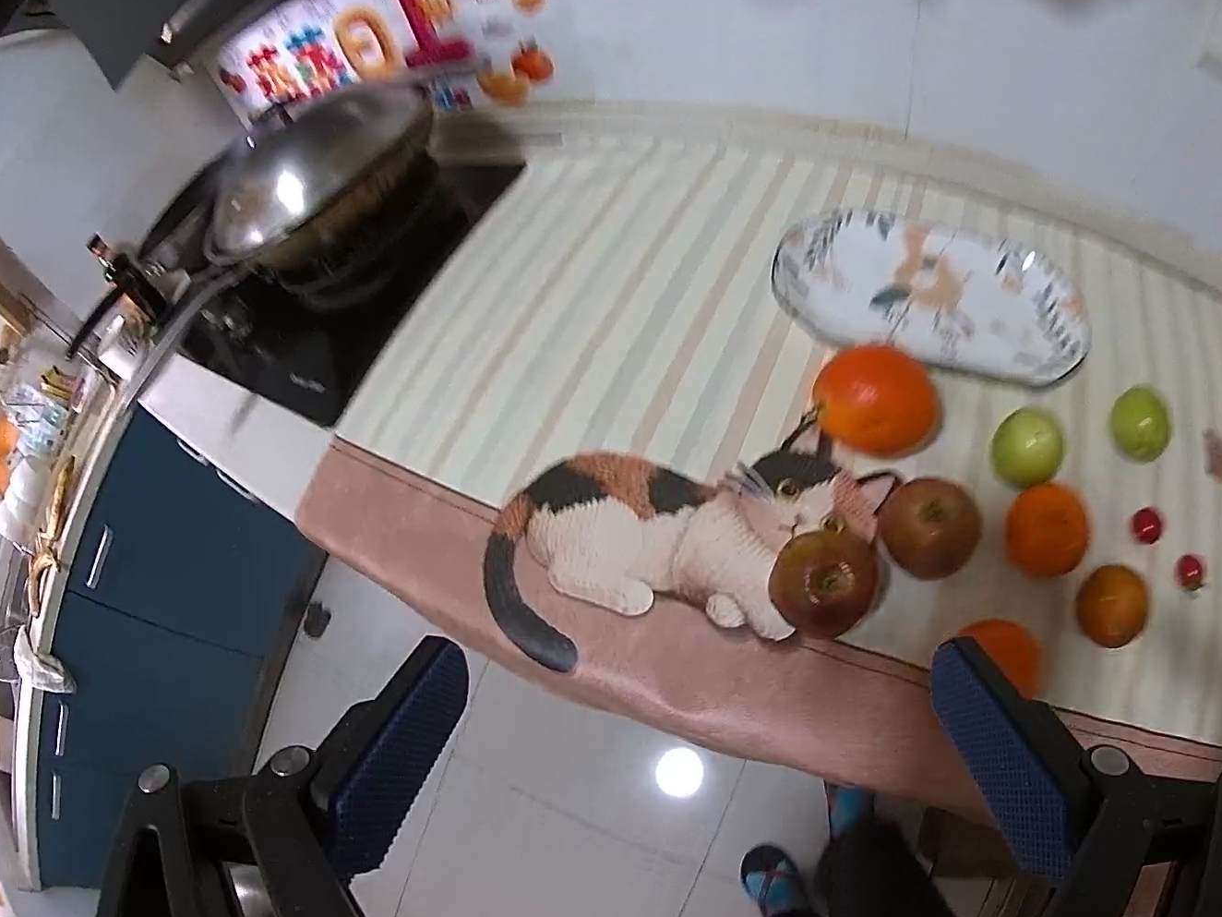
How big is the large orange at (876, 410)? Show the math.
True size ≈ 7.4 cm
Opposite edges: (876, 343), (876, 455)
Size in the image = 455 - 343 = 112 px
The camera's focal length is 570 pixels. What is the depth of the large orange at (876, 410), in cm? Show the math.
Depth = focal length * true size / size in the image = 570 * 7.4 / 112 = 37.7 cm
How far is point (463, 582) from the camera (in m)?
0.39
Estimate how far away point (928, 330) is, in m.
0.42
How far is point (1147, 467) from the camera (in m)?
0.35
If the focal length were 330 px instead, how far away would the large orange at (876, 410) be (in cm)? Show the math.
Depth = focal length * true size / size in the image = 330 * 7.4 / 112 = 21.8 cm
